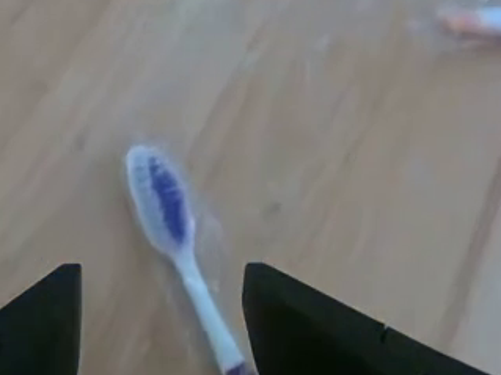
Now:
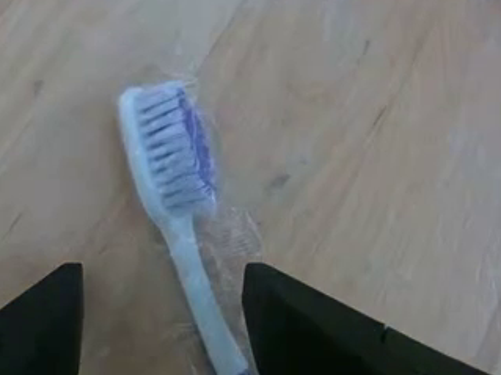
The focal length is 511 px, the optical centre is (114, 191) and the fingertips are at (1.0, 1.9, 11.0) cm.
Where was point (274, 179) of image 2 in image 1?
[269, 206]
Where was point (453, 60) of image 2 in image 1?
[406, 106]
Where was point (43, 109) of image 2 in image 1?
[85, 159]
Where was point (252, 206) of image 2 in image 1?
[251, 230]
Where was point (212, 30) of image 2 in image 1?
[216, 89]
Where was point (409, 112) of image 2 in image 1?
[374, 149]
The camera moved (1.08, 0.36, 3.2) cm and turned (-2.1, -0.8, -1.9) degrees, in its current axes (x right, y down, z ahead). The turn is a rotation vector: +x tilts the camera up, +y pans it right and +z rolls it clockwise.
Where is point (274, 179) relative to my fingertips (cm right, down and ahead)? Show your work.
Match in image 1: (269, 206)
Lens distortion: small
Without the rotation = (269, 206) rotated by (2.1, 0.8, 1.9) degrees = (276, 193)
Parallax in y = 193 - 179 = 14 px
Pixels from centre = 193 - 191 = 2 px
Depth = (focal length × move down - pixels from centre × move ahead) / parallax = (511 × 0.36 - 2 × 3.2) / 14 = (183.96 - 6.4) / 14 = 177.56 / 14 = 12.7 cm
Right of the camera = (x - centre x) × depth / focal length = (274 - 114) × 12.7 / 511 = 4.0 cm
Down from the camera = (y - centre y) × depth / focal length = (179 - 191) × 12.7 / 511 = -0.3 cm
Offset = (right, down, depth) - fingertips = (4.0, -0.3, 12.7) - (1.0, 1.9, 11.0) = (3.0, -2.2, 1.7) cm
Between the fingers? no
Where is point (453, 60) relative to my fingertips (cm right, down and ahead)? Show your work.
Match in image 1: (406, 106)
Lens distortion: small
Without the rotation = (406, 106) rotated by (2.1, 0.8, 1.9) degrees = (421, 96)
Parallax in y = 96 - 60 = 36 px
Pixels from centre = 96 - 191 = -95 px
Depth = (focal length × move down - pixels from centre × move ahead) / parallax = (511 × 0.36 - (-95) × 3.2) / 36 = (183.96 - (-304)) / 36 = 487.96 / 36 = 13.6 cm
Right of the camera = (x - centre x) × depth / focal length = (453 - 114) × 13.6 / 511 = 9.0 cm
Down from the camera = (y - centre y) × depth / focal length = (60 - 191) × 13.6 / 511 = -3.5 cm
Offset = (right, down, depth) - fingertips = (9.0, -3.5, 13.6) - (1.0, 1.9, 11.0) = (8.0, -5.4, 2.6) cm
Between the fingers? no
